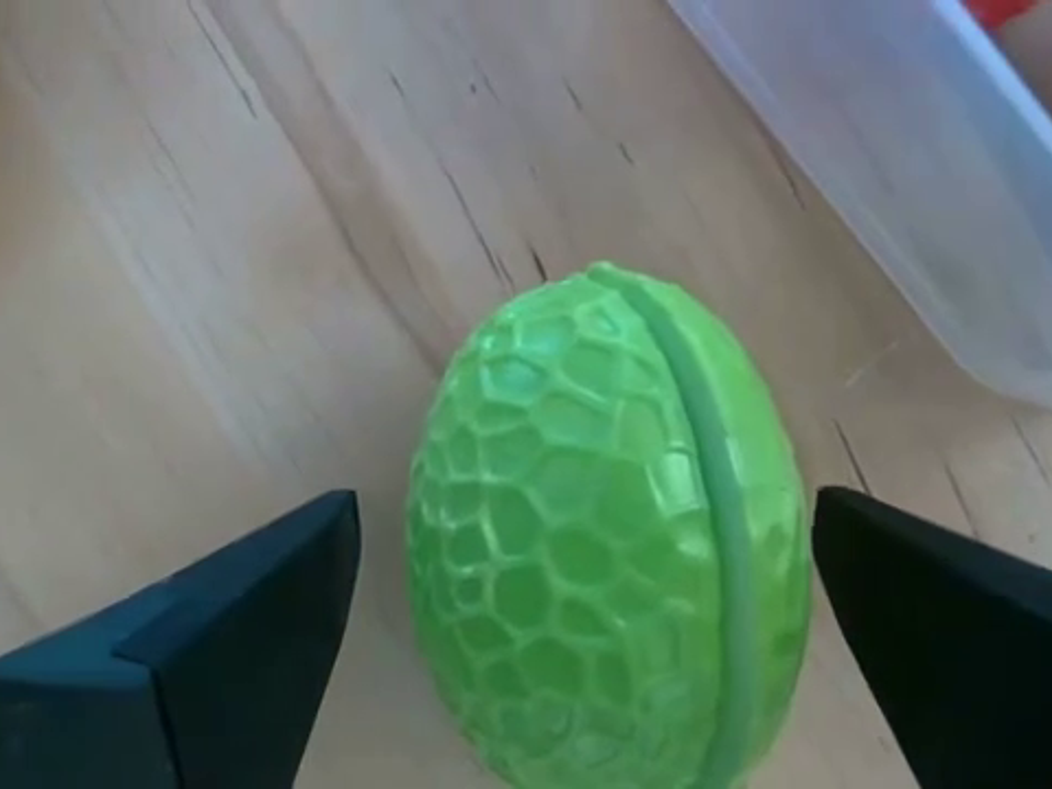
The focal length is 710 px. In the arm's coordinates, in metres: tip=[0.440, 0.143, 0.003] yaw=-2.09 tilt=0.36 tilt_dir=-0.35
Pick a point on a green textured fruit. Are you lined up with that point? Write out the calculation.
Green textured fruit: pixel (614, 527)
Going straight down, the gripper lands at: (592, 518)
Error right in the image ≈ 0.001 m
Error up in the image ≈ 0.005 m
Image right, in the arm's axes = (cos(yaw), sin(yaw)) = (cos(-2.09), sin(-2.09)) = (-0.496, -0.868)
Image up, in the arm's axes = (-sin(yaw), cos(yaw)) = (0.868, -0.496)
Move = error right × image right + error up × image up = 0.001 × (-0.496, -0.868) + 0.005 × (0.868, -0.496) = (0.004, -0.003) m
Target = tip + move = (0.440, 0.143) + (0.004, -0.003) = (0.444, 0.140) m
Distance to move = √(0.004² + (-0.003)²) = 0.005 m
Lined up (within 0.02 m)? 0.005 < 0.02, so yes
